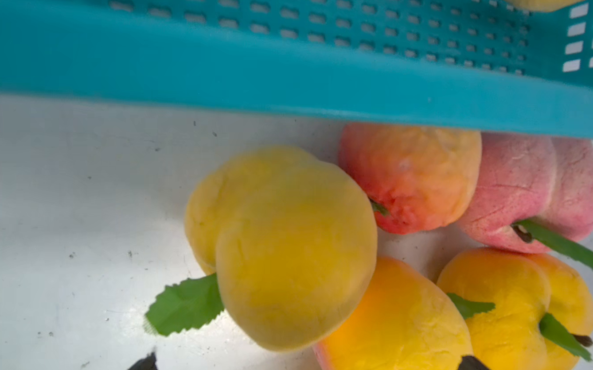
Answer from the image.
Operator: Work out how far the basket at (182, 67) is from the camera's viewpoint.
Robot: 0.052 metres
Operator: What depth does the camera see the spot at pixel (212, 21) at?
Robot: 0.145 metres
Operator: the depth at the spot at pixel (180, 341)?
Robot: 0.157 metres
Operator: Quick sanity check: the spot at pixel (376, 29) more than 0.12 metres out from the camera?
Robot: Yes
